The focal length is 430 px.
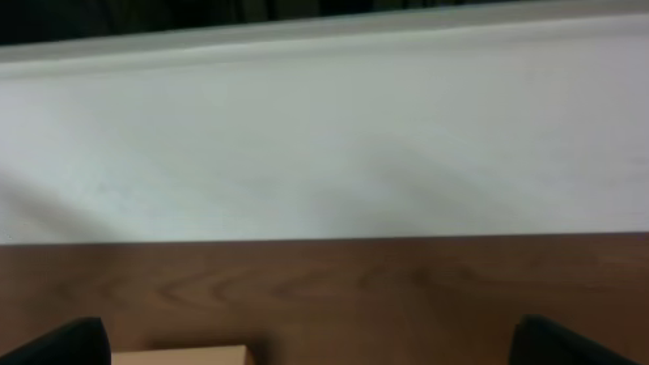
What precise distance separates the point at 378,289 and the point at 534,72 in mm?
381

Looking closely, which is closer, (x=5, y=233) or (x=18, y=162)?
(x=18, y=162)

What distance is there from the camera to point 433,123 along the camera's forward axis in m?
0.584

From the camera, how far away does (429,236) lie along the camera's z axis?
2.461 ft

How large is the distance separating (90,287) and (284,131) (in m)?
0.460

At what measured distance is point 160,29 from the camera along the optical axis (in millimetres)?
548

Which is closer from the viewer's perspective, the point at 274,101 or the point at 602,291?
the point at 274,101

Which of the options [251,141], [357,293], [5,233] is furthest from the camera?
[5,233]

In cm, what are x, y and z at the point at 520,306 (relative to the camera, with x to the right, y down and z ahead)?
(29.2, 18.6, 64.1)

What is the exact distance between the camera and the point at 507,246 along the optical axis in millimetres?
722

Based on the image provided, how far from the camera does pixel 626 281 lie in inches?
25.93

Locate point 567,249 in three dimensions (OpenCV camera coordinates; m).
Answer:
(0.398, 0.110, 0.708)

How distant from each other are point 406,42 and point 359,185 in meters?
0.238

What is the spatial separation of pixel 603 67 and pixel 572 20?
89mm

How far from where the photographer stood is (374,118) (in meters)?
0.579

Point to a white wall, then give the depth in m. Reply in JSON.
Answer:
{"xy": [310, 141], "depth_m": 0.612}

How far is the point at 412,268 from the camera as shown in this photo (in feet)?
2.315

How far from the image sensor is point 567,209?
27.27 inches
